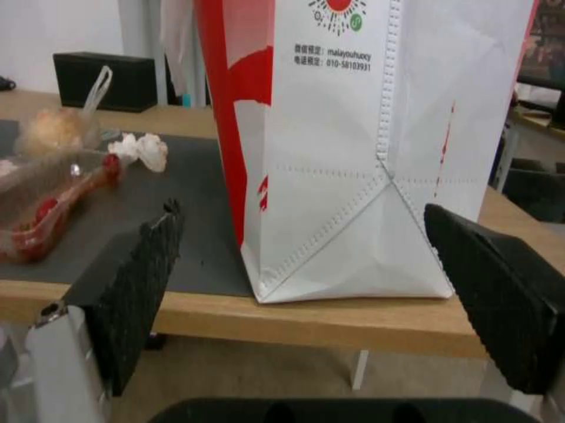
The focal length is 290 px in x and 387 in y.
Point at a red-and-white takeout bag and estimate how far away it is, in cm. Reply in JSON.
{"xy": [353, 147], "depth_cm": 22.9}
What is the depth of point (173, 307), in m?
0.258
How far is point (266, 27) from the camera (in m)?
0.204
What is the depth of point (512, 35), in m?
0.215
